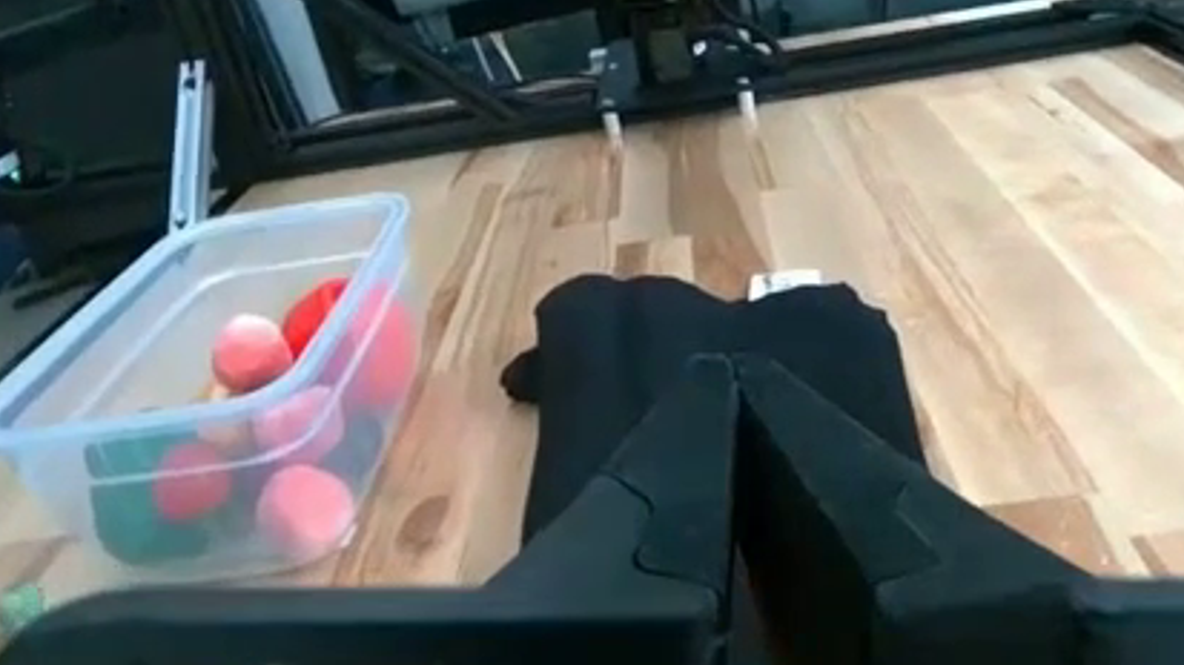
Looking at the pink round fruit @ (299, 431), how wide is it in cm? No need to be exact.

3

